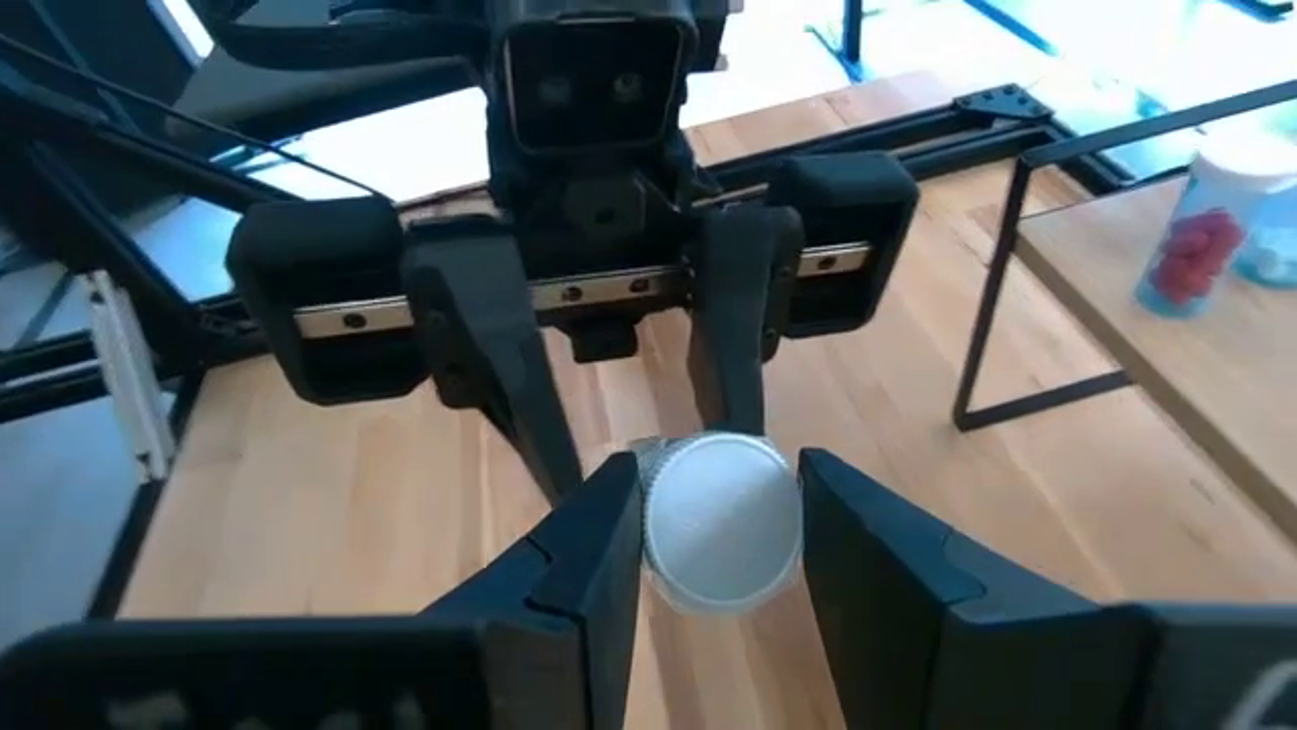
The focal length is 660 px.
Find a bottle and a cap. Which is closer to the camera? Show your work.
Bottle: pixel (1245, 163), depth ≈ 19.9 cm
Cap: pixel (722, 493), depth ≈ 10.2 cm
Depths: 10.2 < 19.9
Closer: cap
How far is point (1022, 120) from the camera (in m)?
0.557
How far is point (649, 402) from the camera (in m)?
0.440
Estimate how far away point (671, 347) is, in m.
0.472
